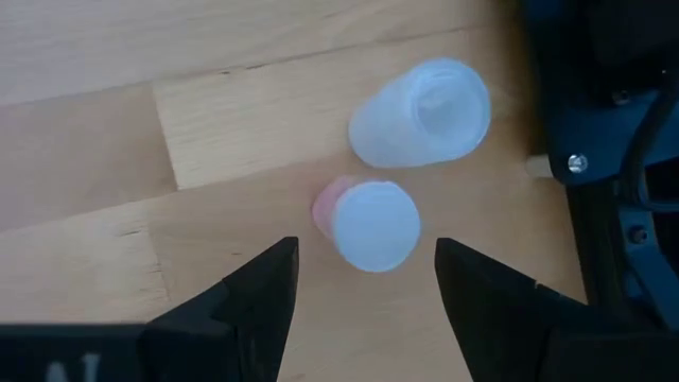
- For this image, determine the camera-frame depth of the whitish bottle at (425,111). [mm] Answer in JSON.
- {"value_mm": 104}
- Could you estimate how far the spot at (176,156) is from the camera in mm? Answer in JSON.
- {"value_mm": 146}
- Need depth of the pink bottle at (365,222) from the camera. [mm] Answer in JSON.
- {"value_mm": 99}
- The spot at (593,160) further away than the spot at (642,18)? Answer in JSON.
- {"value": true}
